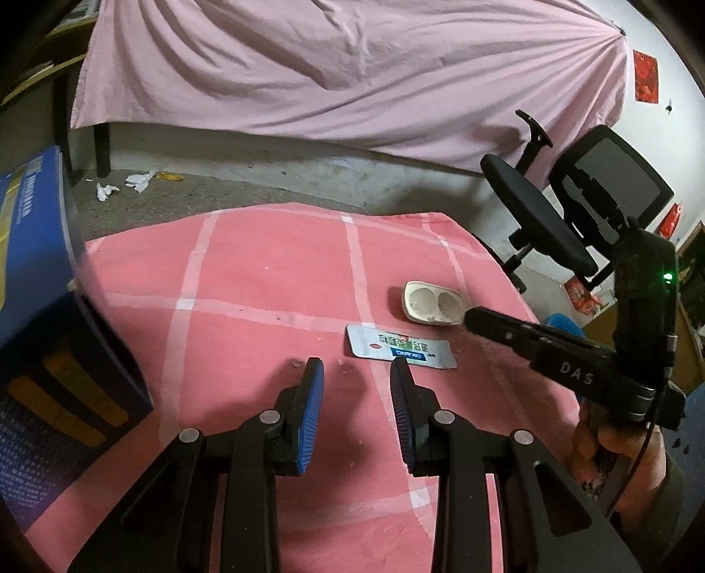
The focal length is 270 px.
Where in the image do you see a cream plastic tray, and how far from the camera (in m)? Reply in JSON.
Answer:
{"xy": [430, 305], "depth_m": 0.187}

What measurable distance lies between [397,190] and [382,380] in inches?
40.99

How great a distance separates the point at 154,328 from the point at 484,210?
1328 millimetres

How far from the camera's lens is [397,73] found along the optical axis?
60.9 cm

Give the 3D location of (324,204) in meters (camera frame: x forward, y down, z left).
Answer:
(1.034, -0.373, 0.114)

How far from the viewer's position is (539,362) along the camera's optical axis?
12.1cm

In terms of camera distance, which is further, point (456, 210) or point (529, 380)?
point (456, 210)

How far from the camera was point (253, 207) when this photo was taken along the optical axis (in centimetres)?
19.4

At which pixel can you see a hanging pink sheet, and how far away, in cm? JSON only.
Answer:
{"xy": [353, 65], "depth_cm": 58.0}

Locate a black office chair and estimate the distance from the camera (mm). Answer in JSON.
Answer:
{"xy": [541, 221], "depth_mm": 561}

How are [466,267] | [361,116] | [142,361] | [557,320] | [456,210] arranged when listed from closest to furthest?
[142,361] < [466,267] < [557,320] < [361,116] < [456,210]

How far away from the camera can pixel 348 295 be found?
172 millimetres

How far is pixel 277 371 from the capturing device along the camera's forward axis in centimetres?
12.0

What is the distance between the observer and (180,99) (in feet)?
1.739

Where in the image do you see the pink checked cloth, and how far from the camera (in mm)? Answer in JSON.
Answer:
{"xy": [265, 273], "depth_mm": 154}

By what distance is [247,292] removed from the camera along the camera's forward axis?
0.141m

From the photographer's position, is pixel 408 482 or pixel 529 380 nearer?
pixel 408 482

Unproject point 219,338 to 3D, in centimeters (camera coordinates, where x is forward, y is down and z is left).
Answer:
(11.6, 1.9, 6.4)

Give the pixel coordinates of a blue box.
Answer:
(44, 309)

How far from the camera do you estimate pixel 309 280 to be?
166mm

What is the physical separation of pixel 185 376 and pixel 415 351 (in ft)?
0.427

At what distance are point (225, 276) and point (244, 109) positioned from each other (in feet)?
2.618

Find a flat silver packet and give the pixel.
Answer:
(396, 352)
